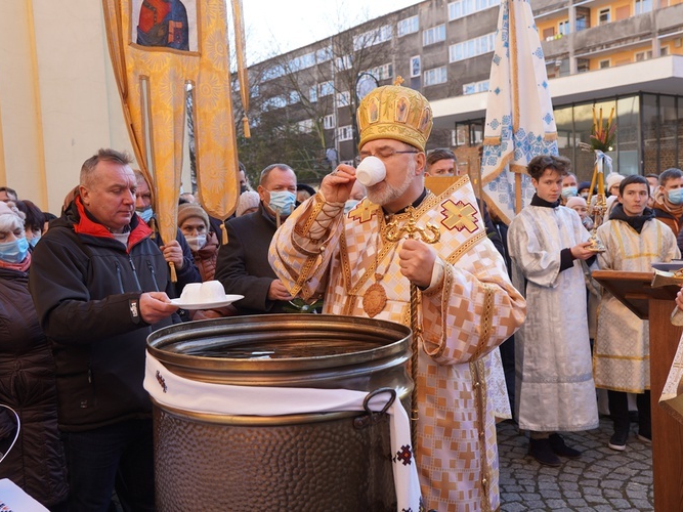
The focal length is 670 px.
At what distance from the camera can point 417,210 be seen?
2.42 m

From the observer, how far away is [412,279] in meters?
1.91

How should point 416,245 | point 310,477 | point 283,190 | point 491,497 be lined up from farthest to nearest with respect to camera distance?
point 283,190 > point 491,497 > point 416,245 > point 310,477

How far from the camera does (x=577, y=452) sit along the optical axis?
474 centimetres

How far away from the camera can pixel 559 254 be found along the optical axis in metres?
4.68

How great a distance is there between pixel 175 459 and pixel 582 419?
3906mm

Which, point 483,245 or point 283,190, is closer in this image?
point 483,245

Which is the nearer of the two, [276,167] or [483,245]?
[483,245]

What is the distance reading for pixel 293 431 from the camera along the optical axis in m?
1.36

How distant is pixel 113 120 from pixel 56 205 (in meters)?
1.17

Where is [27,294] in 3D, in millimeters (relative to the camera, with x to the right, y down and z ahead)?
(-1534, 187, 3234)

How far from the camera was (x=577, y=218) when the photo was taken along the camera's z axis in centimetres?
499

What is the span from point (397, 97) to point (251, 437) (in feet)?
4.38

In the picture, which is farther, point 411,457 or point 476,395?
point 476,395

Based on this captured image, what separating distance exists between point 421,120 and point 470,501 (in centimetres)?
129

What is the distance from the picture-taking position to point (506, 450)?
4.94 metres

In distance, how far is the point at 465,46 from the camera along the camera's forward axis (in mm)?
37512

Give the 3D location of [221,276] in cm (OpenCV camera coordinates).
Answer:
(-72, 13, 398)

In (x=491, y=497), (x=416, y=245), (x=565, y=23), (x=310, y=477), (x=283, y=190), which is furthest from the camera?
(x=565, y=23)

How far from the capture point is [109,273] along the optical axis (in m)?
2.86

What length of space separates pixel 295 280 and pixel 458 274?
2.28ft

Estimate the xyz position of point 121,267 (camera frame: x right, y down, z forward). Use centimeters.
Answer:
(-97, 5, 294)

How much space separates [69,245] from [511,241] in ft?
10.4
